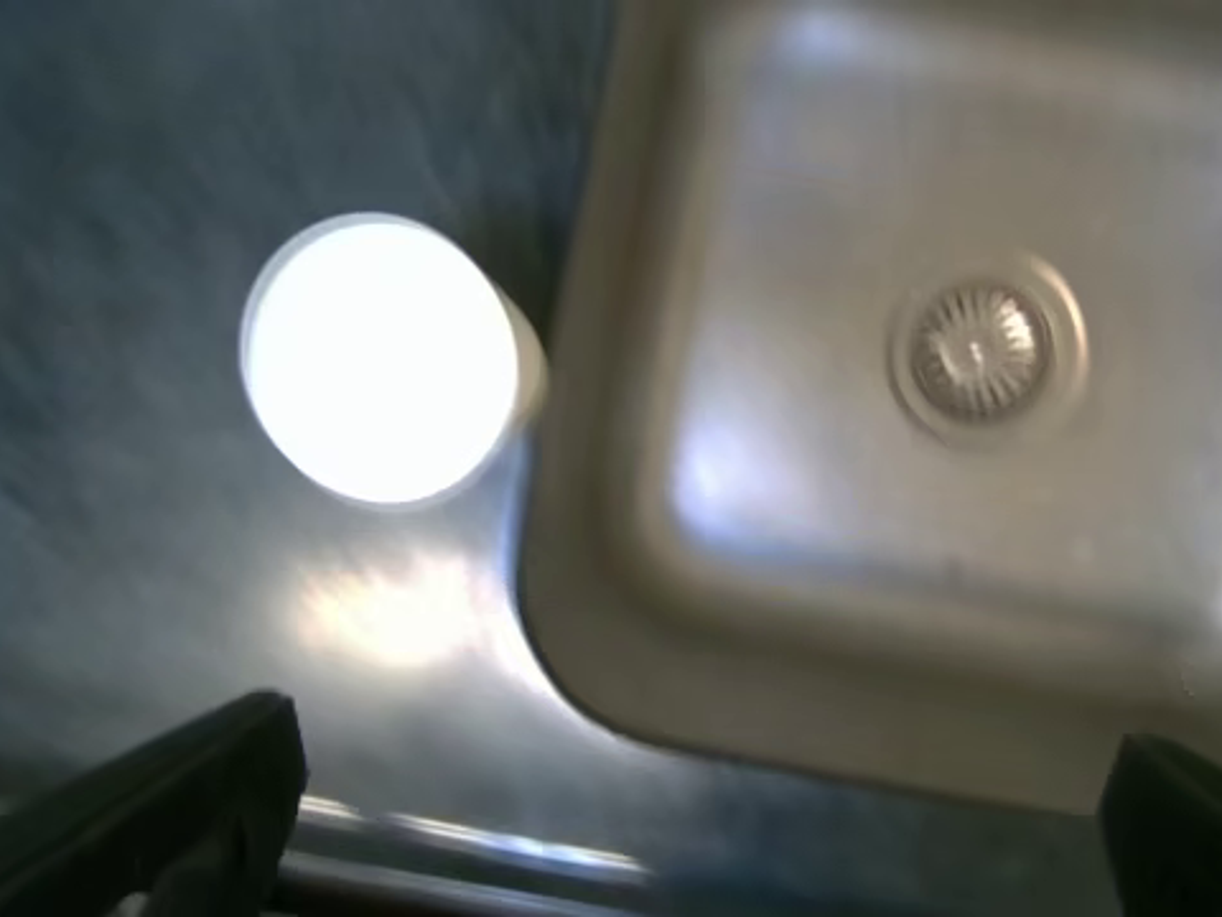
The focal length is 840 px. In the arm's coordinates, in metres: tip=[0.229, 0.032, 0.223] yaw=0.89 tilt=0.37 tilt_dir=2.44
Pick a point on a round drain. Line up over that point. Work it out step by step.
Round drain: pixel (991, 350)
Going straight down, the gripper lands at: (703, 476)
Gap right in the image ≈ 0.105 m
Gap up in the image ≈ 0.049 m
Image right, in the arm's axes = (cos(yaw), sin(yaw)) = (cos(0.89), sin(0.89)) = (0.629, 0.777)
Image up, in the arm's axes = (-sin(yaw), cos(yaw)) = (-0.777, 0.629)
Move = gap right * image right + gap up * image up = 0.105 * (0.629, 0.777) + 0.049 * (-0.777, 0.629) = (0.028, 0.112) m
New position = tip + move = (0.229, 0.032) + (0.028, 0.112) = (0.257, 0.144) m
Distance to move = sqrt(0.028^2 + 0.112^2) = 0.115 m
Already lined up (within 0.02 m)? 0.115 >= 0.02, so no
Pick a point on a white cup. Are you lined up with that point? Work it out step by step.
White cup: pixel (380, 357)
Going straight down, the gripper lands at: (703, 476)
Gap right in the image ≈ -0.087 m
Gap up in the image ≈ 0.042 m
Image right, in the arm's axes = (cos(yaw), sin(yaw)) = (cos(0.89), sin(0.89)) = (0.629, 0.777)
Image up, in the arm's axes = (-sin(yaw), cos(yaw)) = (-0.777, 0.629)
Move = gap right * image right + gap up * image up = -0.087 * (0.629, 0.777) + 0.042 * (-0.777, 0.629) = (-0.087, -0.041) m
New position = tip + move = (0.229, 0.032) + (-0.087, -0.041) = (0.142, -0.009) m
Distance to move = sqrt((-0.087)^2 + (-0.041)^2) = 0.096 m
Lined up (within 0.02 m)? 0.096 >= 0.02, so no
